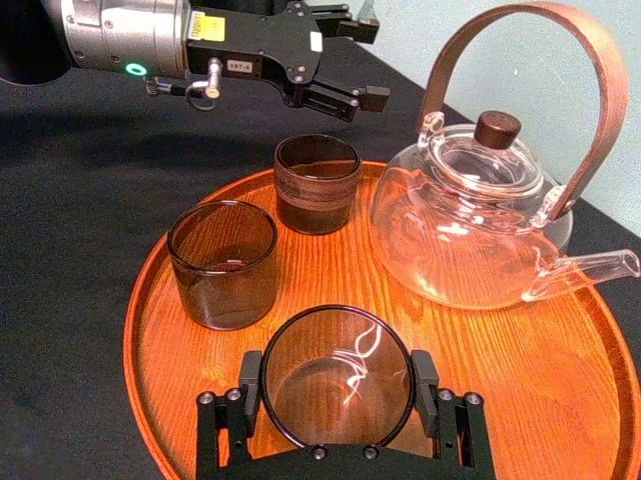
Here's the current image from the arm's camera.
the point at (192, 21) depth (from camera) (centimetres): 28.4
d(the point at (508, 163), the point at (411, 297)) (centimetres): 11.5
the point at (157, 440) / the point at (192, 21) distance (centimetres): 27.6
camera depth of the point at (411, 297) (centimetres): 29.5
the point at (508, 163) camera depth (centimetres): 25.8
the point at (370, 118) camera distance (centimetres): 51.8
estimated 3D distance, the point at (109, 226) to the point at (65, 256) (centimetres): 4.1
